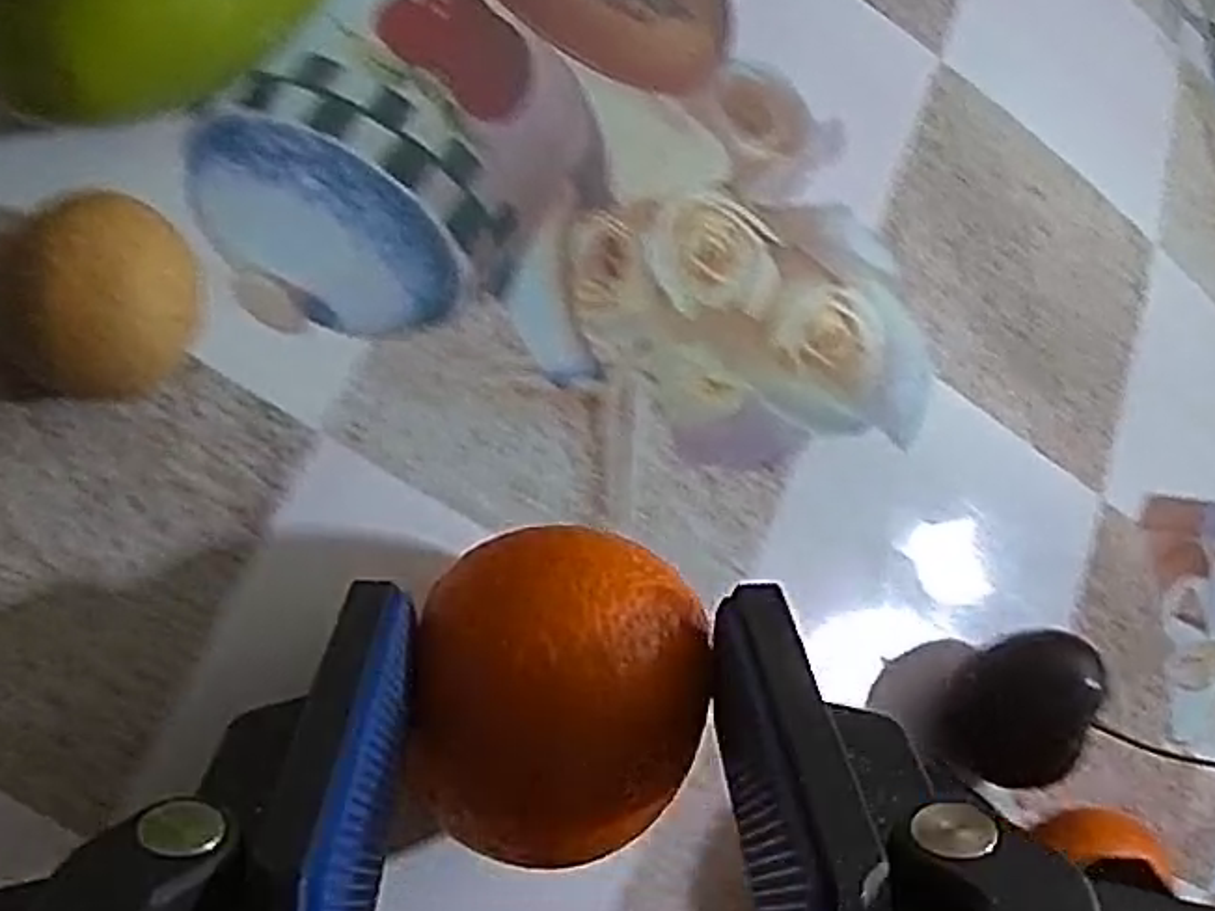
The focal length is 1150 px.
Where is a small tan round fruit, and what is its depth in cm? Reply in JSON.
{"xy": [101, 282], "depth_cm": 12.0}
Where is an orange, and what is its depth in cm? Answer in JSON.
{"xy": [556, 686], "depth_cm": 11.2}
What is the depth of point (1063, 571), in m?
0.190
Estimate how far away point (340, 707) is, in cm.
9.3
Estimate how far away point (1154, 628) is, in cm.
19.5
